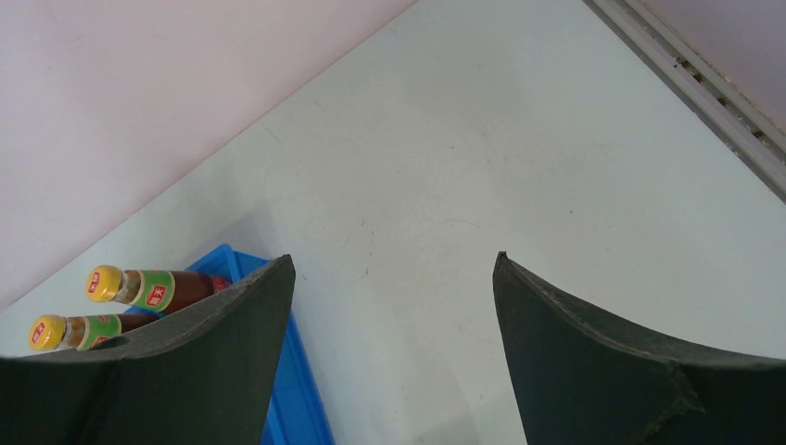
Can you confirm the blue tray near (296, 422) lies to the right of the end effector?
No

How far does the TCP still need to travel forward to reach the level of the blue tray, in mm? No need to be exact. Say it as you would aloud.
Fourteen millimetres

